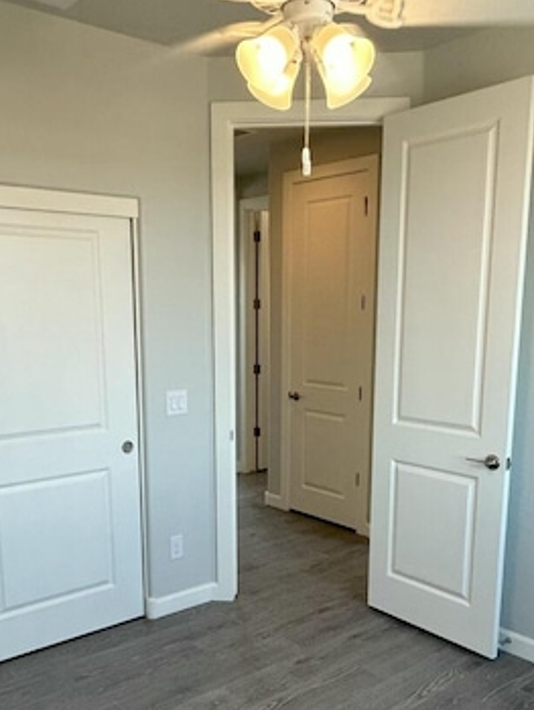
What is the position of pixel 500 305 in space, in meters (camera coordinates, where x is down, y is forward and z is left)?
(-0.17, 2.72, -0.91)

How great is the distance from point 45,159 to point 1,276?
1.64 feet

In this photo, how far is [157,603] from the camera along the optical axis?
3.17 m

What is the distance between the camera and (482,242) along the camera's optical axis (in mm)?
2791

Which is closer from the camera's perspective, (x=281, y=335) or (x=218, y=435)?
(x=218, y=435)

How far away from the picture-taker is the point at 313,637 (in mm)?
2975

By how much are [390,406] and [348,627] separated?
3.49 feet

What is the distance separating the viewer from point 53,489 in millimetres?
2899

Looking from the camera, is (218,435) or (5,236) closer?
(5,236)

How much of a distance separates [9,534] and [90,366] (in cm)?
80

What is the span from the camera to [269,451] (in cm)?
571

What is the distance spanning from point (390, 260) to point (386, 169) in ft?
1.29

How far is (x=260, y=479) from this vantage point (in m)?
5.99

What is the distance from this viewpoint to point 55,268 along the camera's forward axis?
2.90 m

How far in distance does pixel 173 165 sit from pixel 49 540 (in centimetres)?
176

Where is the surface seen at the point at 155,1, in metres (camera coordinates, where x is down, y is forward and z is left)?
(-1.25, 2.67, 0.41)

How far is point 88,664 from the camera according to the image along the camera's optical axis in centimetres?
274

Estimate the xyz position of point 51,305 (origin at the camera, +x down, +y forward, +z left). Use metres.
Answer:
(-0.18, 2.89, 0.90)

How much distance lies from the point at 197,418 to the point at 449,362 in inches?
48.0

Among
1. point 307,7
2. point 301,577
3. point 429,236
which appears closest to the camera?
point 307,7

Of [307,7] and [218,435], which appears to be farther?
[218,435]

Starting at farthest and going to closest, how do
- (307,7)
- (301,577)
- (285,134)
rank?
(285,134)
(301,577)
(307,7)

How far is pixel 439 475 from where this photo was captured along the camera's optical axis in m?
2.95
